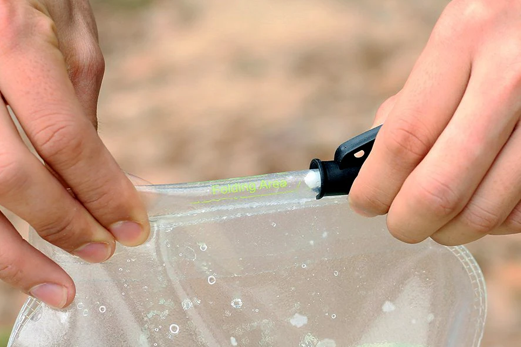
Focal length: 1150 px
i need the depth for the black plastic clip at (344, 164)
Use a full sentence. From where the picture was taken, the black plastic clip at (344, 164) is about 41.0 centimetres away.
